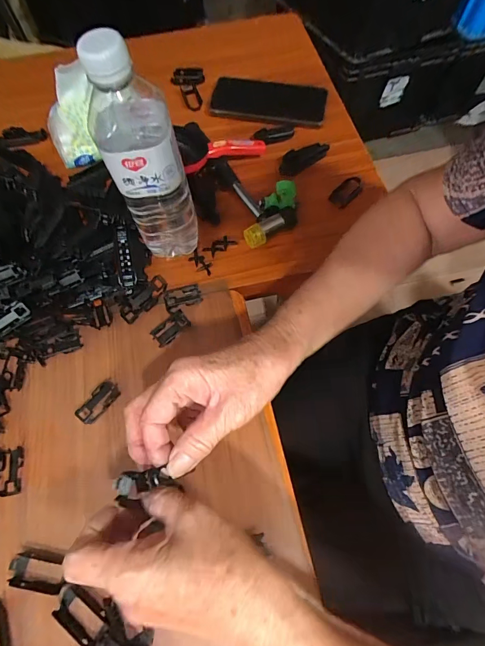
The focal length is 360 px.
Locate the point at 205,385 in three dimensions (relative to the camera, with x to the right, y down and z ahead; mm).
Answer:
(-25, 42, 240)

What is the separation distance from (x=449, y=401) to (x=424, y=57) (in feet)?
4.454

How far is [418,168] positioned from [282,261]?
3.977 feet

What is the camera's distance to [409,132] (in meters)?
1.413

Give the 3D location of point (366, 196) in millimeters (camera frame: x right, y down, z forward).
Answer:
(154, -157, 442)

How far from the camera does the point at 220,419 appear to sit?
0.235 m

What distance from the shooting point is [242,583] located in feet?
0.627

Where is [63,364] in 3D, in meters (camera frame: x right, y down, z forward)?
(-0.182, 0.043, 0.363)

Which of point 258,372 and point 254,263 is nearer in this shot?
point 258,372

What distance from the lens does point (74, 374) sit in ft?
1.181

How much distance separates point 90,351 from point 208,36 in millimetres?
553

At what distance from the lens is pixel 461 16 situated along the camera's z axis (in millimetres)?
1125

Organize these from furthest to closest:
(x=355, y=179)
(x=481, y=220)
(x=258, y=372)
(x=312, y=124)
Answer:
(x=312, y=124) → (x=355, y=179) → (x=481, y=220) → (x=258, y=372)

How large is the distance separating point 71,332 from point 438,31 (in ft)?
4.729

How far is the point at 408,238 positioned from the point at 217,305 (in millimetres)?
196

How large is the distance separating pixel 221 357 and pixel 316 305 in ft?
0.284

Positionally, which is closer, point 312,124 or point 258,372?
point 258,372

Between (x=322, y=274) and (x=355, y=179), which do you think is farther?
(x=355, y=179)

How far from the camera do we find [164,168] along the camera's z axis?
30.0 cm

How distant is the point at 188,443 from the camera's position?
9.22 inches

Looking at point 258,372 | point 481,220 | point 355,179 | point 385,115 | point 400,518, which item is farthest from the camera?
point 385,115

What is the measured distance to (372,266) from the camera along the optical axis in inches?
12.06

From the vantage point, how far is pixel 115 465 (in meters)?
0.323
